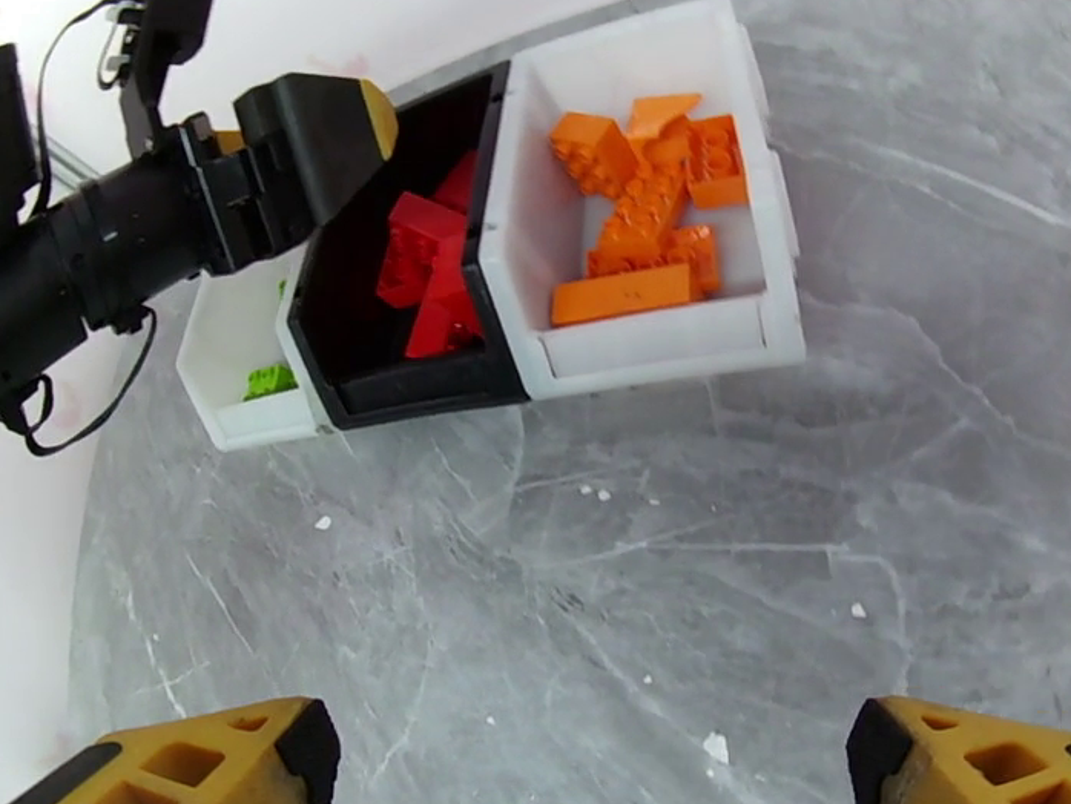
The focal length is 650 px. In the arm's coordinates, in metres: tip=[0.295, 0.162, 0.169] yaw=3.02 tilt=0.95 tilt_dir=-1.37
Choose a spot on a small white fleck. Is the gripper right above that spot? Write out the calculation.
Small white fleck: pixel (717, 744)
Where the gripper would land: (765, 698)
Gap right in the picture ≈ -0.020 m
Gap up in the picture ≈ -0.018 m
Picture right, in the arm's axes = (cos(yaw), sin(yaw)) = (cos(3.02), sin(3.02)) = (-0.993, 0.121)
Picture up, in the arm's axes = (-sin(yaw), cos(yaw)) = (-0.121, -0.993)
Move = gap right · picture right + gap up · picture up = -0.020 · (-0.993, 0.121) + (-0.018) · (-0.121, -0.993) = (0.022, 0.015) m
Goal = tip + move = (0.295, 0.162) + (0.022, 0.015) = (0.317, 0.177) m
Length of the move = √(0.022² + 0.015²) = 0.027 m
Lined up (within 0.02 m)? 0.027 ≥ 0.02, so no
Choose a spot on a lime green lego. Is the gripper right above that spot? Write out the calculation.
Lime green lego: pixel (266, 378)
Where the gripper would land: (765, 698)
Gap right in the picture ≈ -0.294 m
Gap up in the picture ≈ 0.190 m
Picture right, in the arm's axes = (cos(yaw), sin(yaw)) = (cos(3.02), sin(3.02)) = (-0.993, 0.121)
Picture up, in the arm's axes = (-sin(yaw), cos(yaw)) = (-0.121, -0.993)
Move = gap right · picture right + gap up · picture up = -0.294 · (-0.993, 0.121) + 0.190 · (-0.121, -0.993) = (0.269, -0.224) m
Goal = tip + move = (0.295, 0.162) + (0.269, -0.224) = (0.564, -0.062) m
Length of the move = √(0.269² + (-0.224)²) = 0.350 m
Lined up (within 0.02 m)? 0.350 ≥ 0.02, so no
